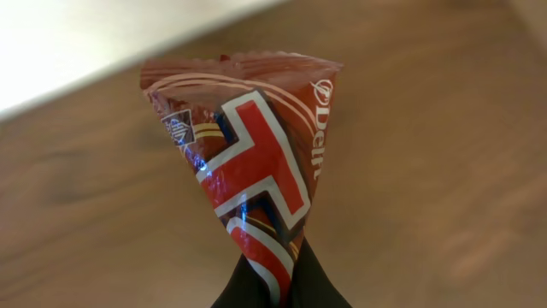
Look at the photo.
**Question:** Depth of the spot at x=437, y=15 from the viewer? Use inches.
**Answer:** roughly 12.6 inches

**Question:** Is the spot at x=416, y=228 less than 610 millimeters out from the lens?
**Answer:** yep

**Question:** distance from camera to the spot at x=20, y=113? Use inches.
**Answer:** roughly 9.7 inches

